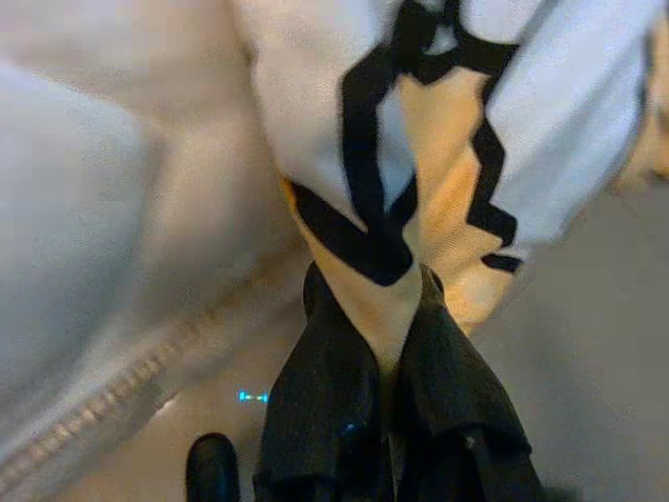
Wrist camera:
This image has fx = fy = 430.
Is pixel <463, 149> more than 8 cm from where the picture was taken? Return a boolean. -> true
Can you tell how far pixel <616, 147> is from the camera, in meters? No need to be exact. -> 0.12 m from the camera.
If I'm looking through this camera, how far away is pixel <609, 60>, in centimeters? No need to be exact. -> Pixel <609, 60> sits about 10 cm away.
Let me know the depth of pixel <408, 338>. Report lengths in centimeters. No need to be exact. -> It's 6 cm away.
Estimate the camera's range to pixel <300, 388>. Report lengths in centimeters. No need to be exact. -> Maybe 6 cm.
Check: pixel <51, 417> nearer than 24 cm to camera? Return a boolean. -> true
